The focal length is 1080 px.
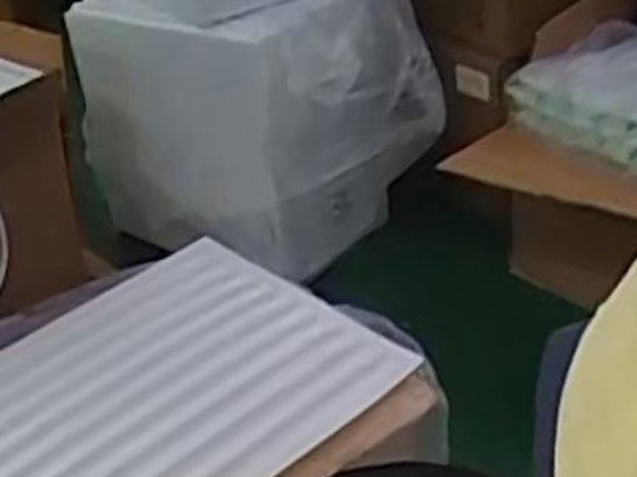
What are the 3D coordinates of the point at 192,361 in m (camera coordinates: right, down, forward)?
(-0.119, 0.116, 1.020)

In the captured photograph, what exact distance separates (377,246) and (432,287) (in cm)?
13.6

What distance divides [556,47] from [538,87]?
0.120m

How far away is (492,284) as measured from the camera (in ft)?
6.880

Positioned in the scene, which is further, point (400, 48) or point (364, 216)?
point (364, 216)

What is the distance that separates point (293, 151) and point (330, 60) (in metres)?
0.183

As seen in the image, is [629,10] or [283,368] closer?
[283,368]

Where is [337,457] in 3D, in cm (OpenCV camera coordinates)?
(1.6, 19.1, 93.5)

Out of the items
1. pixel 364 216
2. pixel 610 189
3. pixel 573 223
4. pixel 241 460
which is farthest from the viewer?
pixel 364 216

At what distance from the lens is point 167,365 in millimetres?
1014

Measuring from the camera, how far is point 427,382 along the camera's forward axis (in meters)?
1.009

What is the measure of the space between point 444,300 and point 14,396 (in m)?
1.212

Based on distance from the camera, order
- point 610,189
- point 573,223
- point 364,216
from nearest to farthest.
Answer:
point 610,189
point 573,223
point 364,216

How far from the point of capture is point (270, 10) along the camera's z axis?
1.873 metres

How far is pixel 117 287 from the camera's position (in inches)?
44.96

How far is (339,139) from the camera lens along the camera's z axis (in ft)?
5.955

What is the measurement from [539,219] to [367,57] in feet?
1.256

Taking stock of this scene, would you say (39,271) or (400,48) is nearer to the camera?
(400,48)

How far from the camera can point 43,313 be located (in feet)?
3.741

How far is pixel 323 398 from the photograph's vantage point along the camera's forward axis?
0.973m

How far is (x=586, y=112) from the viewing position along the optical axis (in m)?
1.603

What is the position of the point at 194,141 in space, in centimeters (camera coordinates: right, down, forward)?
(-21.2, -16.5, 184.8)

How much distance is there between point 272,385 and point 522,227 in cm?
89.6
